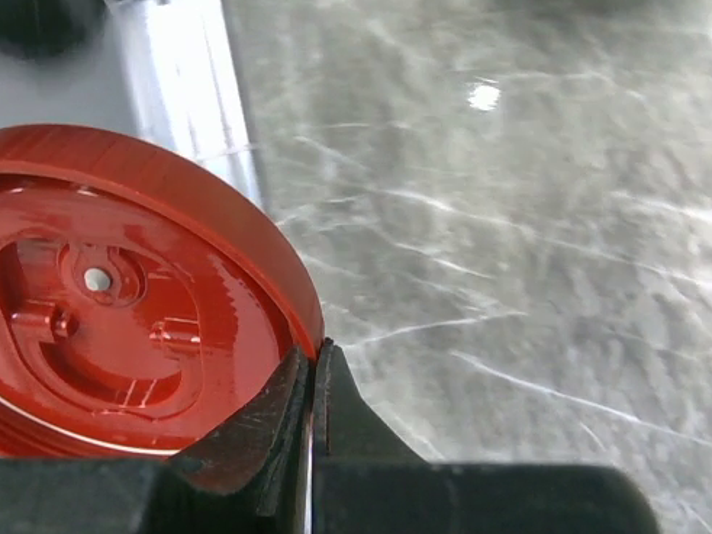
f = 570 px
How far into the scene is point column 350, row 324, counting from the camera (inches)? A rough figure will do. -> It's about 14 in away.
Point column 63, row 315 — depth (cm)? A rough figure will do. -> Maybe 15 cm.
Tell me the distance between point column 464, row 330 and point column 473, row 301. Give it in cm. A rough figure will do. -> approx 2 cm
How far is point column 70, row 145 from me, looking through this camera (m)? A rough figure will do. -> Point column 70, row 145 sits about 0.12 m away.
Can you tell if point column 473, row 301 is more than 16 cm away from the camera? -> yes
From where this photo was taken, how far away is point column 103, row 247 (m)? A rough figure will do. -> I'd say 0.14 m.
